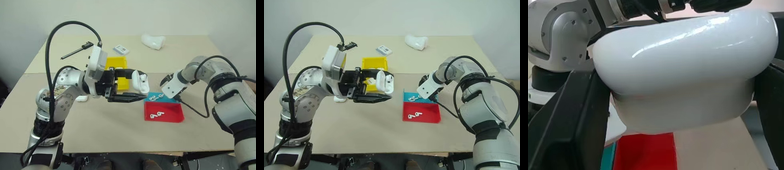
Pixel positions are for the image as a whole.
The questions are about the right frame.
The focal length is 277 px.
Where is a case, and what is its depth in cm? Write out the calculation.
Position in the image: (685, 69)
Endpoints: (608, 86), (770, 60)
Apparent size = sqrt((770 - 608)^2 + (86 - 60)^2) = 164 px
True size ≈ 4.7 cm
Depth = focal length * true size / apparent size = 277 * 4.7 / 164 = 7.9 cm
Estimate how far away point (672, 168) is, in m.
0.290
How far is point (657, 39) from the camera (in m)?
0.078
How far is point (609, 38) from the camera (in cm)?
8.1
